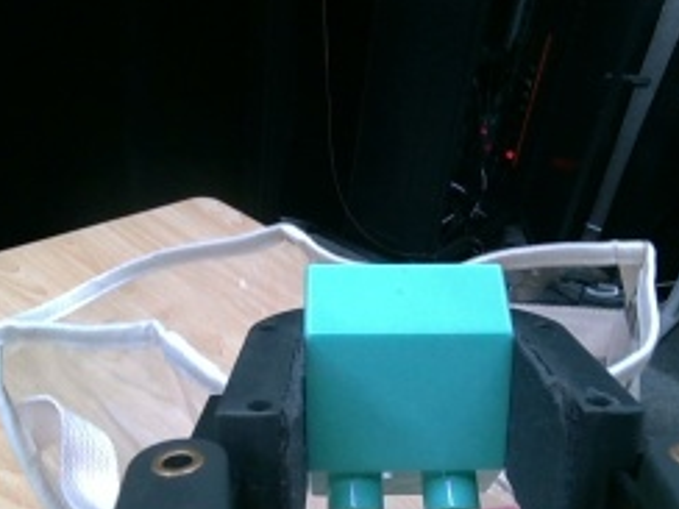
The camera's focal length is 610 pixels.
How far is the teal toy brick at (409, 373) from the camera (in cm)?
10.1
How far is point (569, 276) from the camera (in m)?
0.301
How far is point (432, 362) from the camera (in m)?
0.093
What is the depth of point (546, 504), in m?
0.079
